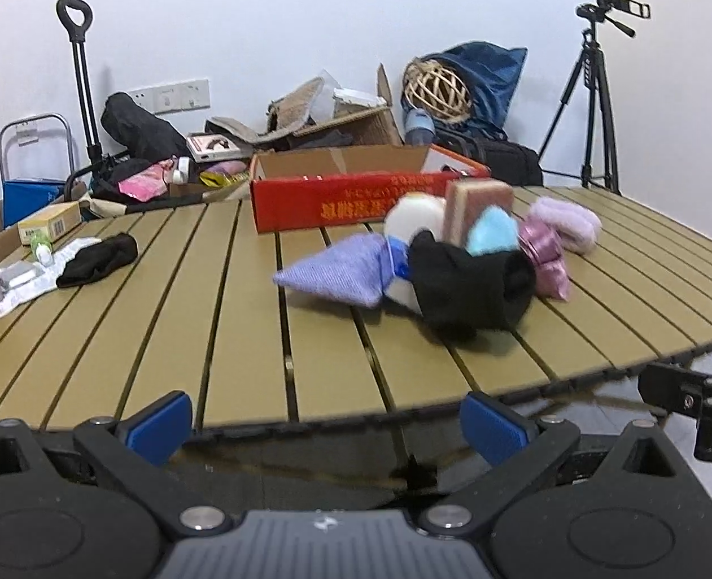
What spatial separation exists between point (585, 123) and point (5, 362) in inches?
69.45

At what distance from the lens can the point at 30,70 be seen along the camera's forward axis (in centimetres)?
91.1

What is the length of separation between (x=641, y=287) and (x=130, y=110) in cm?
124.5

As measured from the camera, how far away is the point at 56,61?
3.057 feet

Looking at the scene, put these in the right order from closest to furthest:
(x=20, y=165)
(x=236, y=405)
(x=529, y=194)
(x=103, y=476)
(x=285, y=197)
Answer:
(x=103, y=476), (x=236, y=405), (x=285, y=197), (x=529, y=194), (x=20, y=165)

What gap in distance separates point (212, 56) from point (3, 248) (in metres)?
0.808

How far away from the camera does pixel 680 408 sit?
145 millimetres

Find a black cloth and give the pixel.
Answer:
[99,257]

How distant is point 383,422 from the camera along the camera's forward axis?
0.820 ft

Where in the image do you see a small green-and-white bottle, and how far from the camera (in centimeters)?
(41,249), 47.9 centimeters

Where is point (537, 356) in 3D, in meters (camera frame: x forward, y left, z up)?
(0.299, -0.139, -0.051)

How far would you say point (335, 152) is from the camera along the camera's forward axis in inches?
29.14

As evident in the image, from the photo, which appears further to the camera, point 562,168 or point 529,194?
point 562,168

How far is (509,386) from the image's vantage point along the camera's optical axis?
270 mm

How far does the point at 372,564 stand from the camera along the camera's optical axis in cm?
4.9

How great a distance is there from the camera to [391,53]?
1161 millimetres

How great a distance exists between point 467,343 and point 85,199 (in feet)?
2.718

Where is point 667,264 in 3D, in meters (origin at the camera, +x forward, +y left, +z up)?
(0.458, -0.425, 0.035)

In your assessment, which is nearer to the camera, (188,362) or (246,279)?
(188,362)
